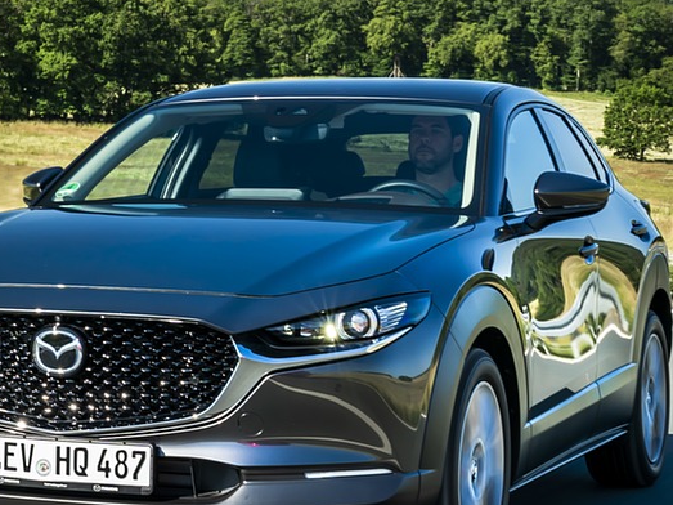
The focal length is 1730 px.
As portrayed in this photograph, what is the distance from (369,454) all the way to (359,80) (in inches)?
95.5

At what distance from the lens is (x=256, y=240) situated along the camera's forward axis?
522cm

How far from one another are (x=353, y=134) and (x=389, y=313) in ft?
4.90

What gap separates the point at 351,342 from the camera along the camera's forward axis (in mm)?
4812

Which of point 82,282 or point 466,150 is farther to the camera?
point 466,150

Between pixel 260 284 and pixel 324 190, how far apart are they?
124 centimetres

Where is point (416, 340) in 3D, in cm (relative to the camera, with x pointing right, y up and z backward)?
(23, -25, -494)

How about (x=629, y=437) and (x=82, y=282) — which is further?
(x=629, y=437)

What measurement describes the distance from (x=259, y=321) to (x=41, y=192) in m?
1.97

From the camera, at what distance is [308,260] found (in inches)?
197

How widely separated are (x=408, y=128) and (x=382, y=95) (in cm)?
31

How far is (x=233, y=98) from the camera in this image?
6.68 meters

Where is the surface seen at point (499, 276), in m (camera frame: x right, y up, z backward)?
(0.53, -0.08, -5.61)

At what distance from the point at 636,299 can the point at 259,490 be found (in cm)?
321

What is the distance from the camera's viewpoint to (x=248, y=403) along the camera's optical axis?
471cm

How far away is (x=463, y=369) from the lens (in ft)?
17.2

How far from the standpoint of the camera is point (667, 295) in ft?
27.0

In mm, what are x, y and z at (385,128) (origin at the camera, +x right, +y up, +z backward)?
(176, 449, -6278)

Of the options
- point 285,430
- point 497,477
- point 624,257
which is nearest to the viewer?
point 285,430

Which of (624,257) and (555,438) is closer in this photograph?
(555,438)

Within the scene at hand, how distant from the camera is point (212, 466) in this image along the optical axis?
477 cm

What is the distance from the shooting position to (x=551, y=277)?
246 inches

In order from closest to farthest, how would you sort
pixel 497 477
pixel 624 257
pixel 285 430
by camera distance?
1. pixel 285 430
2. pixel 497 477
3. pixel 624 257
